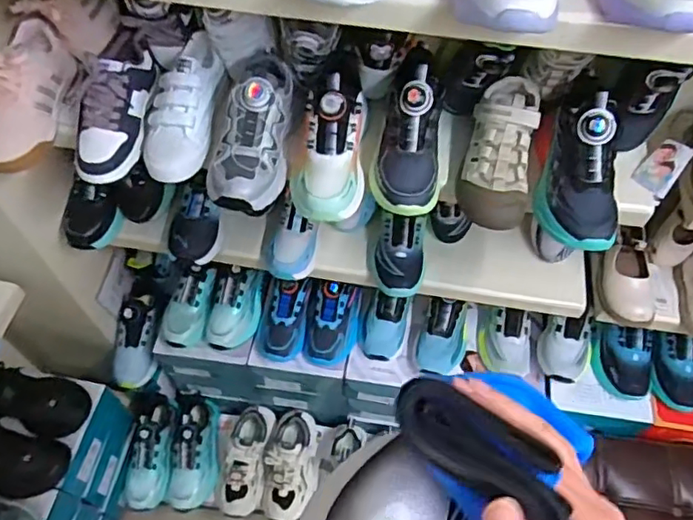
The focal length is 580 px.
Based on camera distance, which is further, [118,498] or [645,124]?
[118,498]

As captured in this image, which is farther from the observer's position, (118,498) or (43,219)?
(118,498)

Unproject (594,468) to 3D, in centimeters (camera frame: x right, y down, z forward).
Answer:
(49.6, 41.7, 115.4)

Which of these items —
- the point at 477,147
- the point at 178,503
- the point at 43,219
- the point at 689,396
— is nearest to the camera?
the point at 477,147

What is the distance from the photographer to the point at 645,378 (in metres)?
1.139

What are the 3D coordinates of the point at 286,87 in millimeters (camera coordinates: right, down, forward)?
(-84, -241, 814)

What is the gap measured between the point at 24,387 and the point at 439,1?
1.019 metres

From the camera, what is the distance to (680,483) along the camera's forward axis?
1.125 m

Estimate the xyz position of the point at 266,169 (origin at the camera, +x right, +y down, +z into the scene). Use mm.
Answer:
(-106, -120, 775)

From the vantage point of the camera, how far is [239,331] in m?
1.240

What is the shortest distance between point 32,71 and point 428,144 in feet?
1.793

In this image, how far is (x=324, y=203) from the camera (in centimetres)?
74.9

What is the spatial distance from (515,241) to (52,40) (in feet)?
2.721

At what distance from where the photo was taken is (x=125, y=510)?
4.455 ft

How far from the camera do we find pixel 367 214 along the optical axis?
108.7 centimetres

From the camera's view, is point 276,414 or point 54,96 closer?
point 54,96

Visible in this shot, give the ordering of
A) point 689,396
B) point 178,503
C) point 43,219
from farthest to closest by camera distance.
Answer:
point 178,503
point 689,396
point 43,219

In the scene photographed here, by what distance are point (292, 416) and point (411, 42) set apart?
92.3cm

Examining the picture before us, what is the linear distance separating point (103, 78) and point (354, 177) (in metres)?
0.361

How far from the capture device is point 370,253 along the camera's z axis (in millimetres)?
1052

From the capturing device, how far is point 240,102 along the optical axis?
77.1 centimetres

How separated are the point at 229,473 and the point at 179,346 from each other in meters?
0.321

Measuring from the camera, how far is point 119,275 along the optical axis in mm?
1331
